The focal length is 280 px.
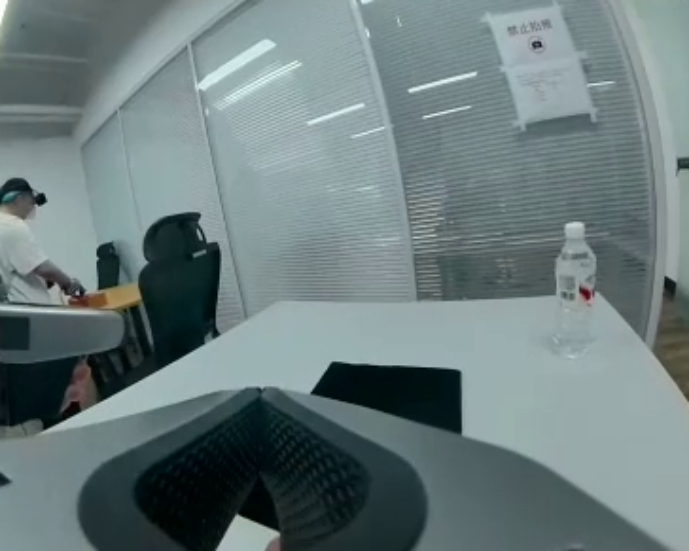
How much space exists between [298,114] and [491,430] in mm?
1443

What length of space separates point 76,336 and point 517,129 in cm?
138.1

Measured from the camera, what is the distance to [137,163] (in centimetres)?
184.2

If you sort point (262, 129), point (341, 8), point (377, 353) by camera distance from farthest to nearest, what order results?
point (262, 129), point (341, 8), point (377, 353)

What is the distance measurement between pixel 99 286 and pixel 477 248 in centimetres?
315.5

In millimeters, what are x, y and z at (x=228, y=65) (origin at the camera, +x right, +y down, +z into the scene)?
(-622, -1248, 1329)

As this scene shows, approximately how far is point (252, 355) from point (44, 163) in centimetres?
347.6

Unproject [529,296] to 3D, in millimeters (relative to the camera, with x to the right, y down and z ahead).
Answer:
(796, 96, 1200)

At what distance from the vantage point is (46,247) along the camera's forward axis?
76.05 inches

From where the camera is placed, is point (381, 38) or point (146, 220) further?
point (146, 220)

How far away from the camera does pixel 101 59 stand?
1.652 m

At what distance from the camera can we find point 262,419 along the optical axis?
0.099 meters

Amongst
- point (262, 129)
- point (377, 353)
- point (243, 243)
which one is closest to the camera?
point (377, 353)

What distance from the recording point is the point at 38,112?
148.3 cm

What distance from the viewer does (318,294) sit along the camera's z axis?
155.8 centimetres

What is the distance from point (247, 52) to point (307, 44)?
395 mm

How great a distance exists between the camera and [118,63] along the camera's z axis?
5.233 feet

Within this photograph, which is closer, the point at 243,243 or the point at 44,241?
the point at 243,243

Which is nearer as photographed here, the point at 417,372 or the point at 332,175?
the point at 417,372

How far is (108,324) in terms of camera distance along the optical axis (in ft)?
0.422

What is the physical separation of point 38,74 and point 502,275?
4412 millimetres

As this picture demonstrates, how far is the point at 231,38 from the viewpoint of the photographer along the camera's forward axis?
1270 mm

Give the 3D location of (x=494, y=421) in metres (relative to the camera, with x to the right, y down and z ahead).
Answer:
(0.217, 0.201, 0.380)
